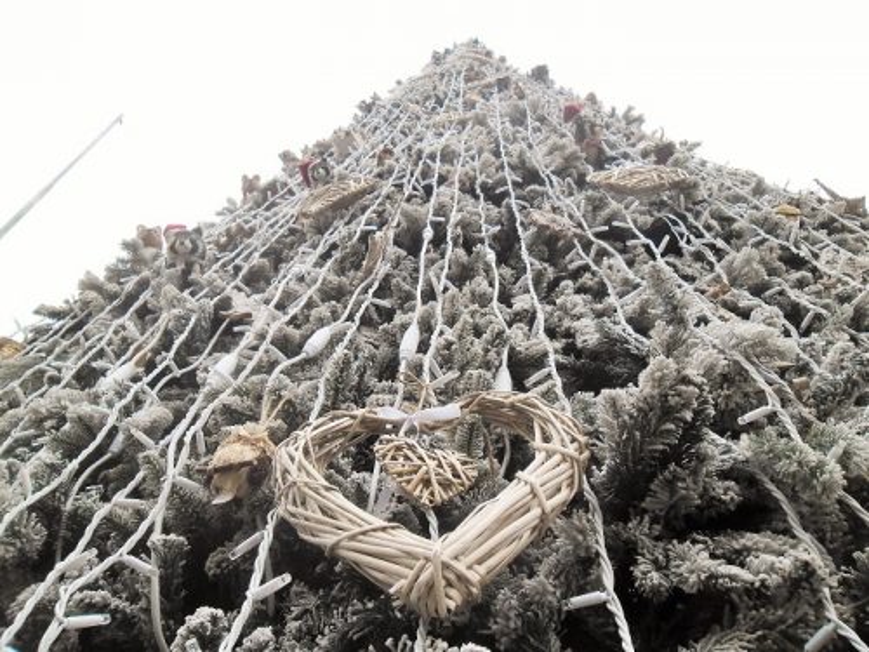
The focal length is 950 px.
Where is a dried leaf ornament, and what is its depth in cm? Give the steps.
Location: (240, 463)
Edges: (214, 503), (265, 428)
Span in pixels = √((265 − 214)² + (503 − 428)²) = 91 px
Real span ≈ 9.8 cm
Distance from the camera = focal length × real span / span in pixels = 950 × 9.8 / 91 = 102.3 cm
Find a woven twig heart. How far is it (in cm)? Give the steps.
Location: (456, 548)
Edges: (289, 520), (577, 485)
Span in pixels = √((577 − 289)² + (520 − 485)²) = 290 px
Real span ≈ 25.8 cm
Distance from the camera = focal length × real span / span in pixels = 950 × 25.8 / 290 = 84.5 cm
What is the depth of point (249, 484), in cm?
104.0
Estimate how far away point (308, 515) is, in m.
0.863
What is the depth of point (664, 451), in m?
0.917
